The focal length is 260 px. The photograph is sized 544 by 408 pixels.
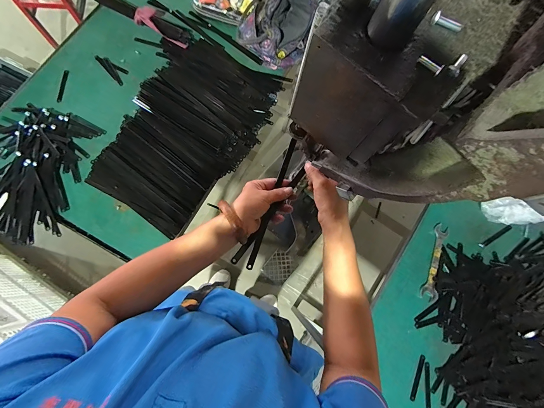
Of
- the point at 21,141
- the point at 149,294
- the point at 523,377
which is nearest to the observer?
the point at 149,294

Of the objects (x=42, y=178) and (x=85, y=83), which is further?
(x=85, y=83)

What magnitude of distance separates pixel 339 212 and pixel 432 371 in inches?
20.94

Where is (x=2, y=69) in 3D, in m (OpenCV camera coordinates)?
(-1.650, -0.824, 1.610)

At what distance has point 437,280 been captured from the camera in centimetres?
67.7

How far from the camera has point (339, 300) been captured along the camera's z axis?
0.398m

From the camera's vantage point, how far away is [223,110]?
2.558 ft

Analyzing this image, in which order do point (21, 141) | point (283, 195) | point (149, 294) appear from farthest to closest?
1. point (21, 141)
2. point (283, 195)
3. point (149, 294)

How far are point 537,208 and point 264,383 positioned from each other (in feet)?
0.968

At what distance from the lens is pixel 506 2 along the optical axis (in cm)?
20.9

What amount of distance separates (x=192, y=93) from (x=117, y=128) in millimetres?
241

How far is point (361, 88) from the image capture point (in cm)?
19.9

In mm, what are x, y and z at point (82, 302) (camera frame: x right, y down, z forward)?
(-245, 127, 341)

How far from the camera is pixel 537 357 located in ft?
2.093

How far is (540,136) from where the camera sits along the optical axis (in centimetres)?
13.6

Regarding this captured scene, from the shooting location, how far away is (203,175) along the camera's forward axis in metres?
0.751

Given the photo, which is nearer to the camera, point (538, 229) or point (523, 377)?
point (523, 377)

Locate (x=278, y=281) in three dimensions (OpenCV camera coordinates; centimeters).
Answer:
(3.4, 39.3, 133.6)

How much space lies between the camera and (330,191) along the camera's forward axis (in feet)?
1.322

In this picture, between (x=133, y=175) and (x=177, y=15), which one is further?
(x=177, y=15)

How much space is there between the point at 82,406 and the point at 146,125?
0.724 m

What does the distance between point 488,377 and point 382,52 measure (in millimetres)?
813

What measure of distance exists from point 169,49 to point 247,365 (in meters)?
0.914
